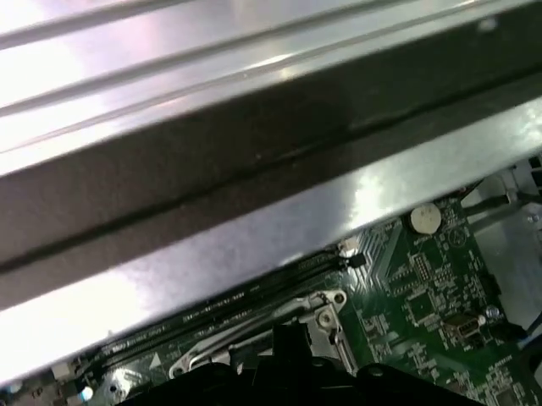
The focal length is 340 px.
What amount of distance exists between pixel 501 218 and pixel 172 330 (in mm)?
223

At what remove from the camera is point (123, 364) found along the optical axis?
0.168 metres

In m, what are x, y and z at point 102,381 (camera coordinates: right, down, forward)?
(-0.083, 0.087, 0.165)

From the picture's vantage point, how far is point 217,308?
0.177m

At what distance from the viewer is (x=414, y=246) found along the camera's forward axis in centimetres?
20.0

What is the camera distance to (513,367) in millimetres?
204

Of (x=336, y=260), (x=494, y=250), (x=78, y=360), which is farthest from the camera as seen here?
(x=494, y=250)

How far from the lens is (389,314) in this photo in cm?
19.4

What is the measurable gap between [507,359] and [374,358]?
0.285ft

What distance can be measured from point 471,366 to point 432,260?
0.068 metres

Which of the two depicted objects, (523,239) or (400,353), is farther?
(523,239)

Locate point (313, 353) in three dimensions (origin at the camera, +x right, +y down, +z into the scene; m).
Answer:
(0.024, 0.078, 0.178)

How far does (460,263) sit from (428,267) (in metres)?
0.022

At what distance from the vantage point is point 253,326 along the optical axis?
0.586 ft

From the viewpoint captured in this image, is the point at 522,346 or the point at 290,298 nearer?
the point at 290,298

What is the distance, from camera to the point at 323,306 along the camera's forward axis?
0.184 m

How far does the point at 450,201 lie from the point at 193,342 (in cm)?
17.0

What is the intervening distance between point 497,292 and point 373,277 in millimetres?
79

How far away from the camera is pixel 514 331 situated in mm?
194

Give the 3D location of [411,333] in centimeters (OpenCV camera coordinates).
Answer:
(8.3, 7.4, 19.5)

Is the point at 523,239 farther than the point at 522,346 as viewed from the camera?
Yes

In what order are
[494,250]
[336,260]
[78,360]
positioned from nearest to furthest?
[78,360]
[336,260]
[494,250]

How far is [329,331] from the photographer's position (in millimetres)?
181
